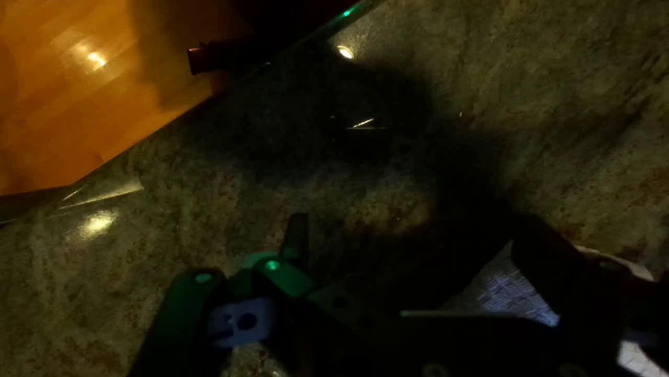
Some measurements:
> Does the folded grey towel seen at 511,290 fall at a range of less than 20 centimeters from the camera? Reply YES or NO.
NO.
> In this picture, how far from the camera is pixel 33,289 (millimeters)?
359 millimeters.
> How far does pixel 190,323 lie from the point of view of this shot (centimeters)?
9.0 centimeters.
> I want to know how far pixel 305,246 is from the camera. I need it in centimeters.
14.1 centimeters.
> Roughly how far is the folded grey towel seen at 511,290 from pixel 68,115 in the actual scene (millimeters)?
1319 millimeters.
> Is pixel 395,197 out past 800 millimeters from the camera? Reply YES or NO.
NO.
